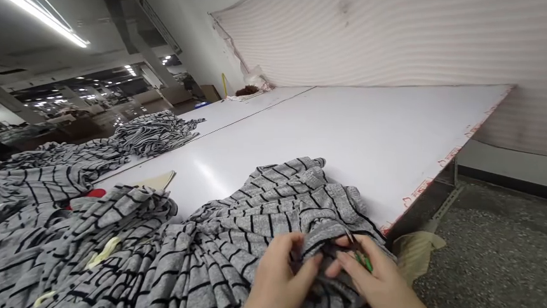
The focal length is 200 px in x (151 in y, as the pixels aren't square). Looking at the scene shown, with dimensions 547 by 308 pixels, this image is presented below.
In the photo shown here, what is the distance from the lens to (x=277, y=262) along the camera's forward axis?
29.2 cm

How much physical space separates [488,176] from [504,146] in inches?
18.05

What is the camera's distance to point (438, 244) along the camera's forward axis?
1008 millimetres

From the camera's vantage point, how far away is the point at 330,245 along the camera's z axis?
1.198 feet

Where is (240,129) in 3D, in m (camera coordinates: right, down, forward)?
(-0.241, -0.242, 1.457)

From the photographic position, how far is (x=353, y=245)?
306 mm

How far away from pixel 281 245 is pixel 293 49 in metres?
1.72

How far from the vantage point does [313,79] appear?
152.2 centimetres

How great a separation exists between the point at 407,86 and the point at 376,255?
120.9 cm

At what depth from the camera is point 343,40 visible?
3.440 ft

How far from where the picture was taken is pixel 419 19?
0.69 m

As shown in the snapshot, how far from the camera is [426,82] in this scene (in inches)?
36.88

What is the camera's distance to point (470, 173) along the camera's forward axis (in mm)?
1311

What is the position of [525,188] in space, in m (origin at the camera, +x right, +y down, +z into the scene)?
(1.555, 0.283, 1.130)

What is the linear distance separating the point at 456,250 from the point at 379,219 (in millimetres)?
993

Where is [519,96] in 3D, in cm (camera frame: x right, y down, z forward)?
(113.6, -34.2, 75.6)
